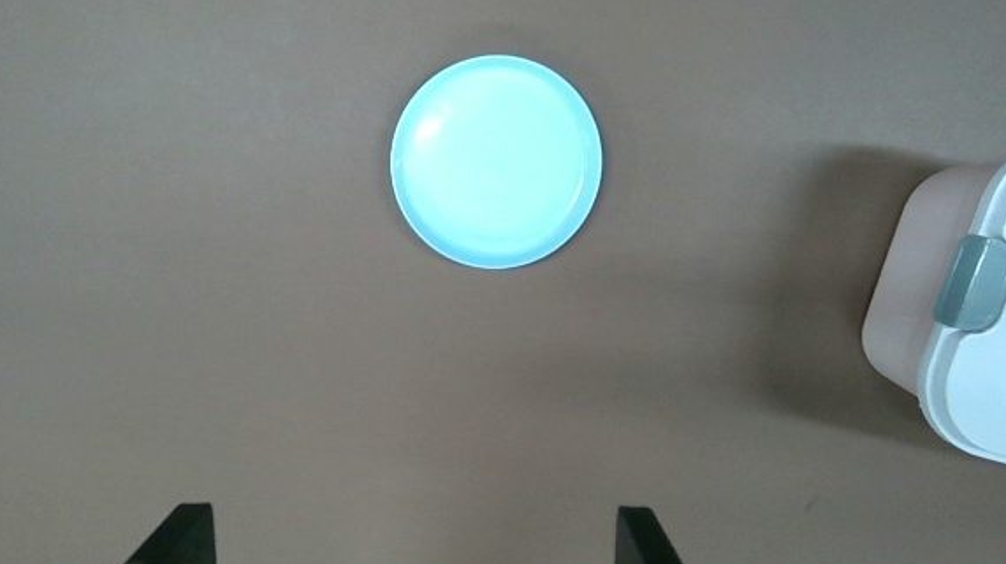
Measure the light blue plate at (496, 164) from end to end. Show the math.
Physical size ≈ 18.6 cm
Endpoints: (395, 195), (597, 128)
Size in pixels = sqrt((597 - 395)^2 + (195 - 128)^2) = 213 px
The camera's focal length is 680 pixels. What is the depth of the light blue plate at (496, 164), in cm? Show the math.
Distance = focal length * physical size / size in pixels = 680 * 18.6 / 213 = 59.4 cm
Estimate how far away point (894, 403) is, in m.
0.636
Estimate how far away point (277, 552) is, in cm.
69.0
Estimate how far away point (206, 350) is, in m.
0.656
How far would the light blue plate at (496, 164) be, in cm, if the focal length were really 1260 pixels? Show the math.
Distance = focal length * physical size / size in pixels = 1260 * 18.6 / 213 = 110.0 cm
